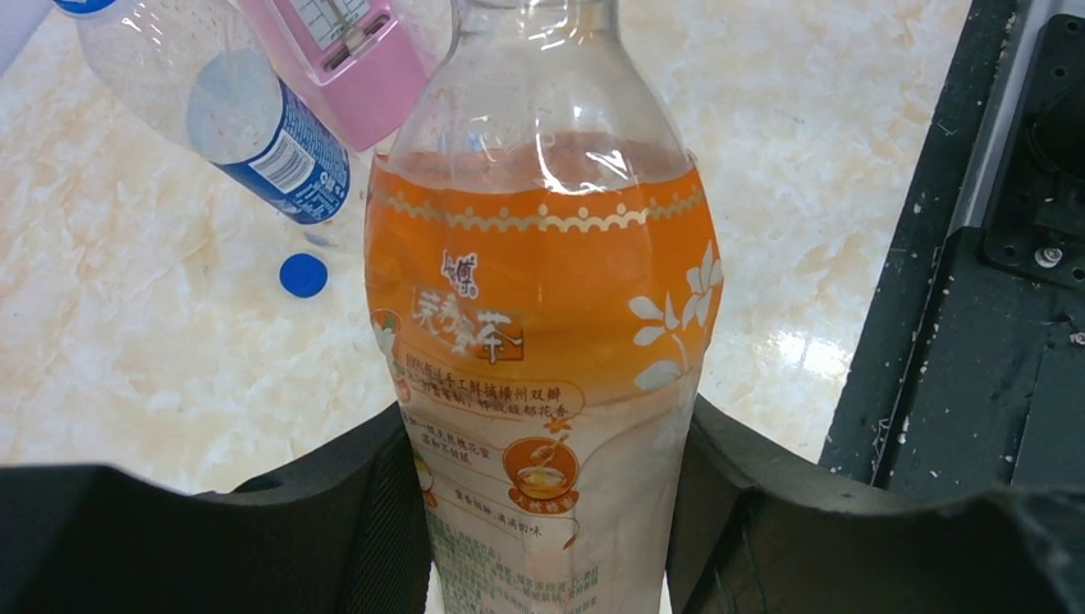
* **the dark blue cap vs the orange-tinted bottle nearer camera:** The orange-tinted bottle
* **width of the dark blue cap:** 31 millimetres
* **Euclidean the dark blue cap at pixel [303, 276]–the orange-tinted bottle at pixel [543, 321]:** 356 millimetres
